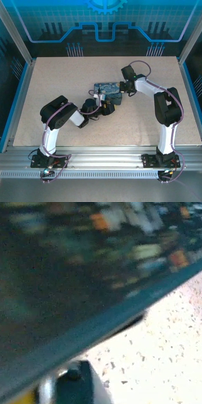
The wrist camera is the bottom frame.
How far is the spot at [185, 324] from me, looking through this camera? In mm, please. 209 mm or so.
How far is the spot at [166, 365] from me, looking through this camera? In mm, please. 176 mm or so.
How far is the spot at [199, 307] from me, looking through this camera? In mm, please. 236 mm or so.
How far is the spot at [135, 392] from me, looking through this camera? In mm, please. 151 mm or so.
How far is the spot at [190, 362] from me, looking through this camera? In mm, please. 197 mm or so.
